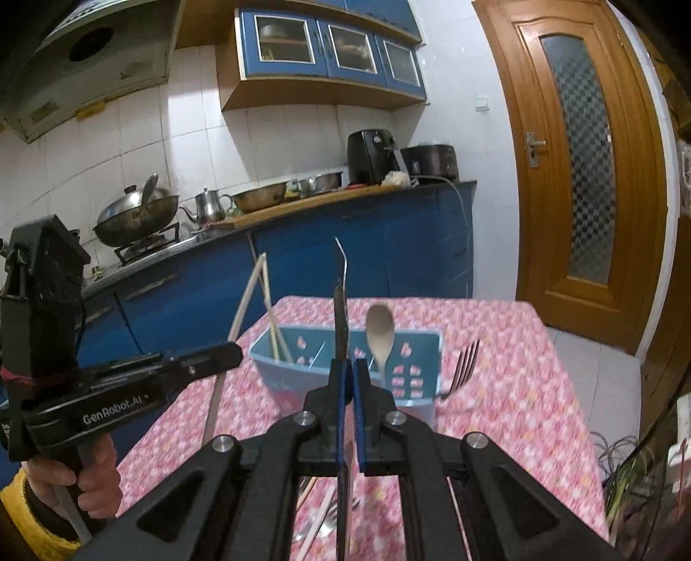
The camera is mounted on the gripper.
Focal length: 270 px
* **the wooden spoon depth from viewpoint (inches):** 10.0
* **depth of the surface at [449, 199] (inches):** 45.9
